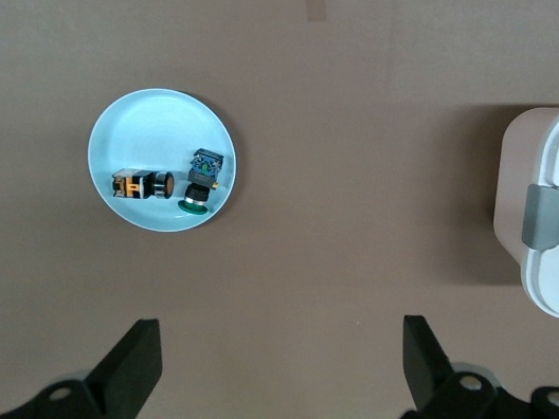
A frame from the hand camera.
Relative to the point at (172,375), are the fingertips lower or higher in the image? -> Higher
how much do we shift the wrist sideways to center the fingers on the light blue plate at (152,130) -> Left 7.5 inches
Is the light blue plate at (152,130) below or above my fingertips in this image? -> Above
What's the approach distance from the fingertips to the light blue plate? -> Roughly 14.4 inches
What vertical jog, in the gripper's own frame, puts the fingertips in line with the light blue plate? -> Up 3.2 inches
